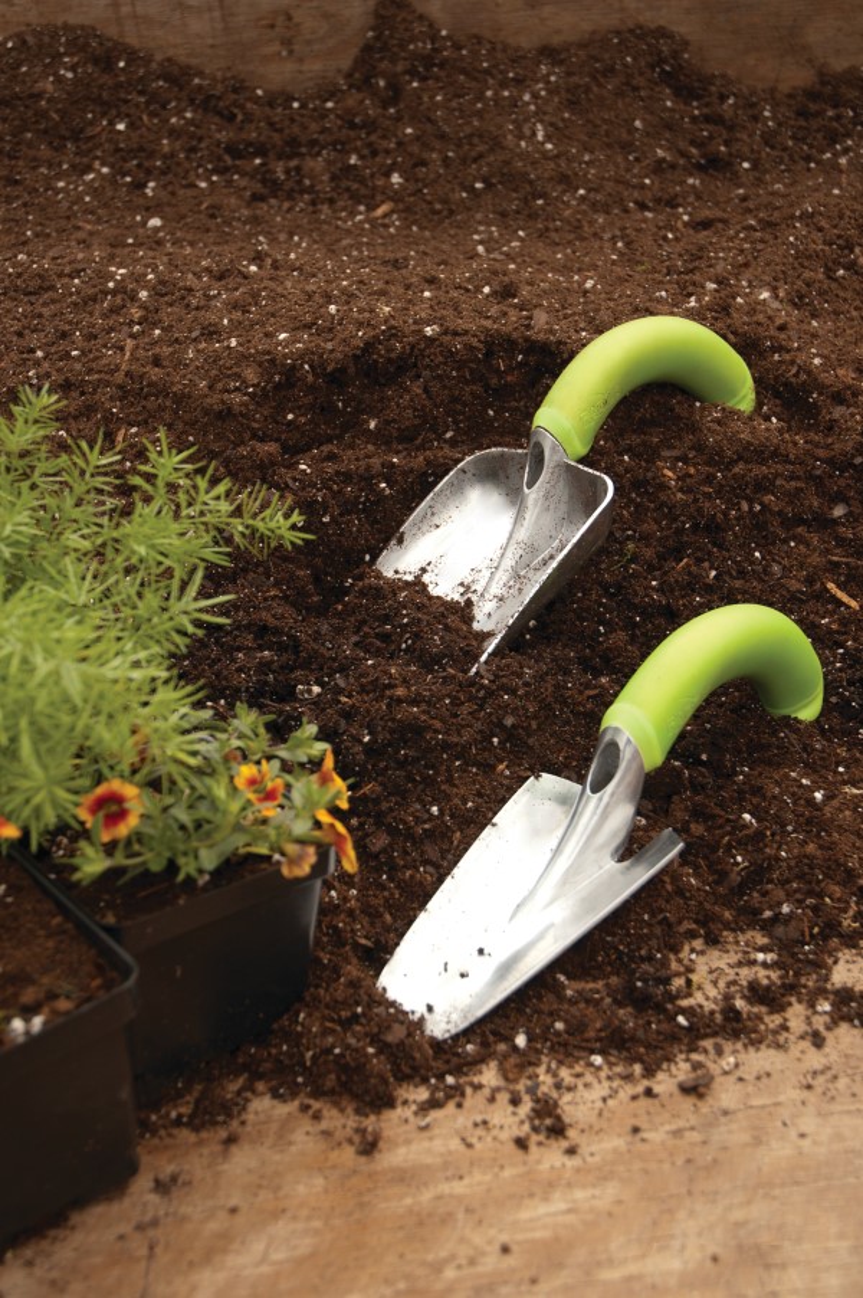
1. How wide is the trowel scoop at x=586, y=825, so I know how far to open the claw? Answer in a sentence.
A gripper closing on the trowel scoop at x=586, y=825 needs an opening of about 71 millimeters.
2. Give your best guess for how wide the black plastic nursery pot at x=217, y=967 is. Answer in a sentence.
The span of the black plastic nursery pot at x=217, y=967 from edge to edge is 117 millimeters.
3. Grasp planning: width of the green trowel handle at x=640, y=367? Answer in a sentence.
In reality, the green trowel handle at x=640, y=367 is 34 millimeters wide.
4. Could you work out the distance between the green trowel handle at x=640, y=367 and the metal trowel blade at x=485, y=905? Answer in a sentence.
The distance from the green trowel handle at x=640, y=367 to the metal trowel blade at x=485, y=905 is 327 millimeters.
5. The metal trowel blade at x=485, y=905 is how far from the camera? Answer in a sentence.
The photo places the metal trowel blade at x=485, y=905 at a depth of 841 millimeters.
